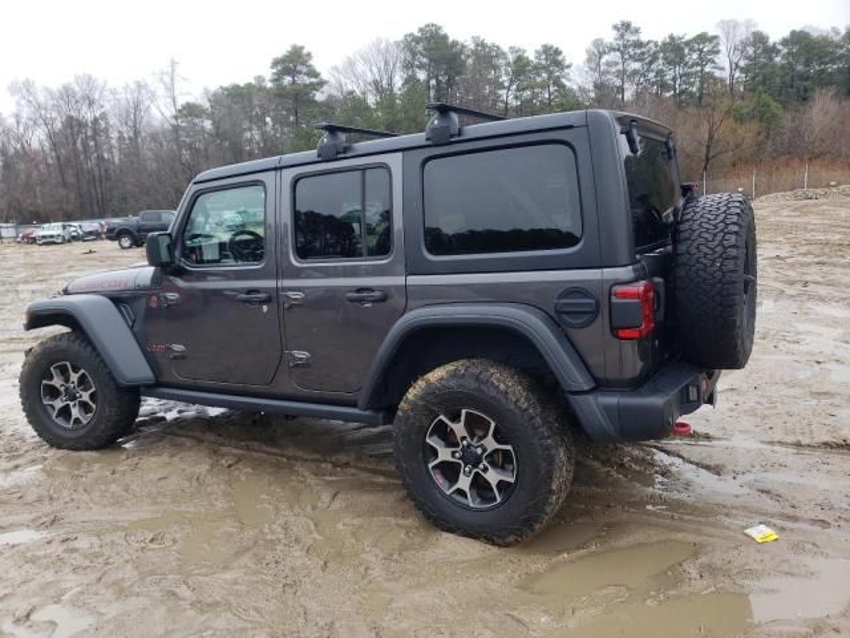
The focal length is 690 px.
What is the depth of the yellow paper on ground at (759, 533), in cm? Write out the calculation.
Edge pixels: (743, 531), (778, 537)
Physical size ≈ 17.1 cm
Apparent size = √((778 − 743)² + (537 − 531)²) = 36 px
Distance = focal length × physical size / apparent size = 690 × 17.1 / 36 = 327.8 cm
